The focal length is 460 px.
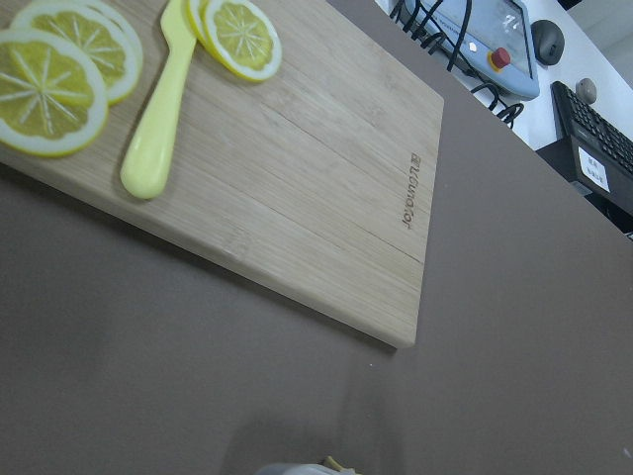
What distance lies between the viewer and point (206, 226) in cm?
25.3

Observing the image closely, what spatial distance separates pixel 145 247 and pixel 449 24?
589mm

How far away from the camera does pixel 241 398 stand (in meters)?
0.25

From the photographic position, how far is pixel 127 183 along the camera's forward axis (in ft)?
0.75

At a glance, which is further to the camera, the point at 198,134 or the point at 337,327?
the point at 337,327

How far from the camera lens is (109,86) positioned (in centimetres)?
23.3

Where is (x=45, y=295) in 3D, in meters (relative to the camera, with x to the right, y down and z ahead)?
(-0.127, 0.026, 0.214)

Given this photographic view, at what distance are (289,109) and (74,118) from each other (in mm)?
138

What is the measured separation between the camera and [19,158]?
8.32 inches

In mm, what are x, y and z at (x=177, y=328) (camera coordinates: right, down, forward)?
(-74, 47, 245)

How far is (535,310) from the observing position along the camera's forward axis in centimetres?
44.5

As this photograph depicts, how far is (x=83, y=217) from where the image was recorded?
0.23 meters

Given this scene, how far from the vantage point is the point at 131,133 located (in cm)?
24.3

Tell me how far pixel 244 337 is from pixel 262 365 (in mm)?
19

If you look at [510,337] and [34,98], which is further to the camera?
[510,337]

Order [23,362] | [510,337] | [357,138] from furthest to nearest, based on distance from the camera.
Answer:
[510,337] → [357,138] → [23,362]

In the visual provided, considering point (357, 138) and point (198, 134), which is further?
point (357, 138)

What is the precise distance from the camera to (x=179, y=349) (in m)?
0.24

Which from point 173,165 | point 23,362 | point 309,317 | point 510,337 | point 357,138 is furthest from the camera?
point 510,337

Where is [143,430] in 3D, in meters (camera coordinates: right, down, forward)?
(-0.084, 0.092, 0.222)

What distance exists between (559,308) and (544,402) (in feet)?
0.35

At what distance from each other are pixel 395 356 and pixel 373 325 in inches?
1.56

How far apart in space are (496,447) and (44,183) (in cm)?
35.9
